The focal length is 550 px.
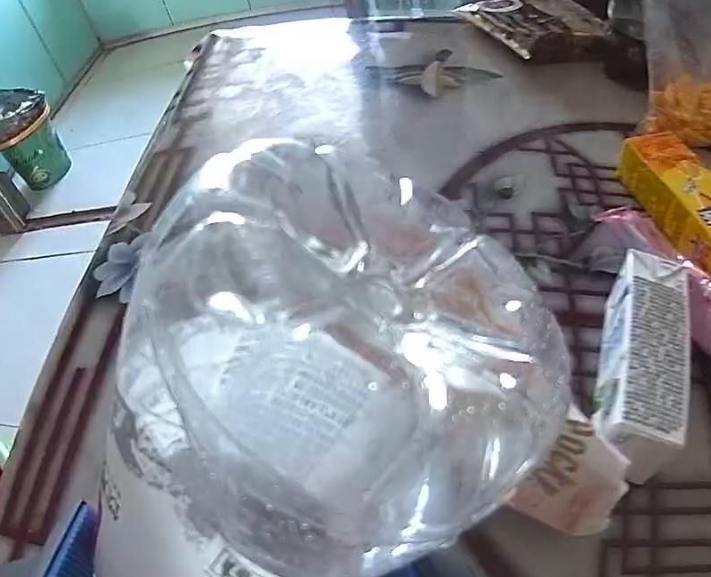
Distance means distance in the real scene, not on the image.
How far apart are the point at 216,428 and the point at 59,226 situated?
6.028ft

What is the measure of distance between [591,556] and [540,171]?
0.28m

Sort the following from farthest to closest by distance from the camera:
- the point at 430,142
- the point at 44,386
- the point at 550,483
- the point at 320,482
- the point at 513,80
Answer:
the point at 513,80 > the point at 430,142 > the point at 44,386 > the point at 550,483 > the point at 320,482

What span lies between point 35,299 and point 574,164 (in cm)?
151.7

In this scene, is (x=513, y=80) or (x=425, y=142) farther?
(x=513, y=80)

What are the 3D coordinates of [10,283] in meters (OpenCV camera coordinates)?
(-1.079, -0.047, 1.491)

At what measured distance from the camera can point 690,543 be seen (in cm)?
22.8

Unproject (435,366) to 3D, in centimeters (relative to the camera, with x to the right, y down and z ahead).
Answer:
(1.1, 1.0, 7.4)

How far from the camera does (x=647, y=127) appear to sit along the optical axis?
42.7 cm

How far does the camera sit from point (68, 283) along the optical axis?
1.45 meters

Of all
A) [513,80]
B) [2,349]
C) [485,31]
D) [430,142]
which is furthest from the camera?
[2,349]

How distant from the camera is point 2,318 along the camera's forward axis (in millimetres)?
1402

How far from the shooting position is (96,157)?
1846mm

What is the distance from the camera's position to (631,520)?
24.1 cm

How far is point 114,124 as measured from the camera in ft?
6.50

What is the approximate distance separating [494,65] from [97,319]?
435mm

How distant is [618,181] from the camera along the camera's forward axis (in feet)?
1.29

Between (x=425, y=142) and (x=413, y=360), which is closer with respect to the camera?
(x=413, y=360)

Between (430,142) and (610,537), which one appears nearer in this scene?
(610,537)

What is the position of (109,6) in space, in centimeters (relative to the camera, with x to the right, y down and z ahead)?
(-114.4, -149.8, 233.9)

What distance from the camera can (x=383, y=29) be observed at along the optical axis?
577 mm

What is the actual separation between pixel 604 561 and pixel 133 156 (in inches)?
75.64

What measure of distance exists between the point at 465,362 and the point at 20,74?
2474mm
